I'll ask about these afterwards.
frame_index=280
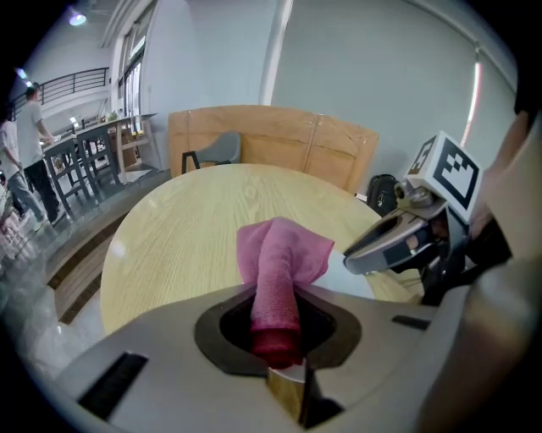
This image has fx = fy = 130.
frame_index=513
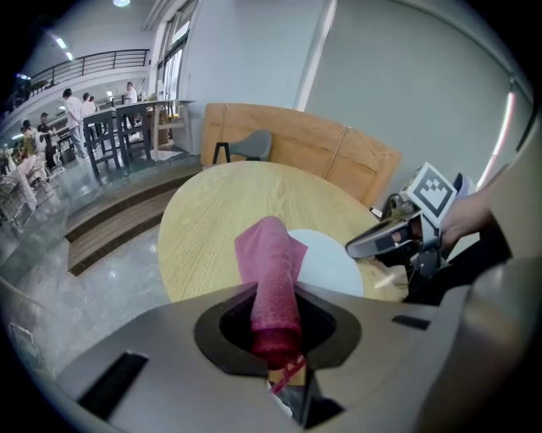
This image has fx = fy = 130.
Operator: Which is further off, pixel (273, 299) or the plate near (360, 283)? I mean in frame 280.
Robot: The plate near (360, 283) is the farther one.
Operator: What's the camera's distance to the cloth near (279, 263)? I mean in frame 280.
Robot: Roughly 0.101 metres from the viewpoint.
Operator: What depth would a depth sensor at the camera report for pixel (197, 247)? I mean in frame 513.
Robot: Its depth is about 0.164 metres.
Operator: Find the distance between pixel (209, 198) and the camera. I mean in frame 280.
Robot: Depth: 0.238 metres.
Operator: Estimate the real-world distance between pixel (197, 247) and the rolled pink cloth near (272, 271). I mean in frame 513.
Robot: Looks like 0.128 metres.
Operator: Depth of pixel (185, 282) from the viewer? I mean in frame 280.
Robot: Roughly 0.112 metres.
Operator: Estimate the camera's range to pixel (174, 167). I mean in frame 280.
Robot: Its depth is about 1.364 metres.
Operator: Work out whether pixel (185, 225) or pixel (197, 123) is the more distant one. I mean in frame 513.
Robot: Pixel (197, 123), I'd say.
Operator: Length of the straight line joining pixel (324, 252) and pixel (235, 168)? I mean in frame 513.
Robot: 0.346 metres or so.
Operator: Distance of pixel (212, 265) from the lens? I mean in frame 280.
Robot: Estimated at 0.136 metres.
